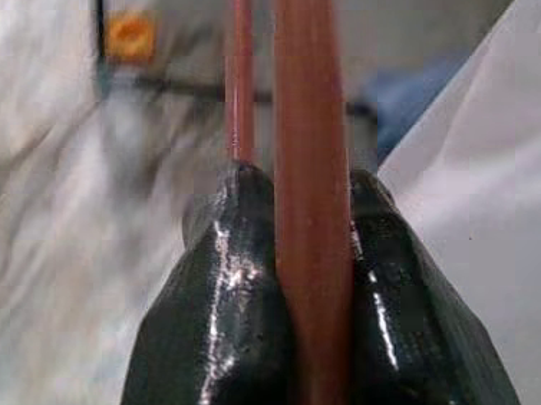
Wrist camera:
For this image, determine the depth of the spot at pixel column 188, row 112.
0.811 m
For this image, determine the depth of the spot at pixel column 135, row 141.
0.787 m
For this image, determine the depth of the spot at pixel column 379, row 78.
0.870 m
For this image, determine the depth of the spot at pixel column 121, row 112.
0.795 m
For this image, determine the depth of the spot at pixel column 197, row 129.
0.807 m
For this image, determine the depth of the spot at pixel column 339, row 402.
0.061 m
